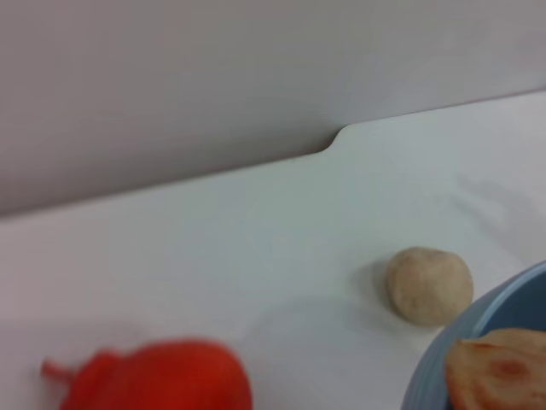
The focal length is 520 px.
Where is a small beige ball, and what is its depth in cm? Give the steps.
Pixel: (428, 284)
Edges: (428, 248), (428, 327)
Span in the image = 327 - 248 = 79 px
Real span ~ 5.3 cm
Depth = focal length * real span / span in the image = 520 * 5.3 / 79 = 34.9 cm
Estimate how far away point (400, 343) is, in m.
0.35
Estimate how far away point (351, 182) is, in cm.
43.7
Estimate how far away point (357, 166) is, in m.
0.45
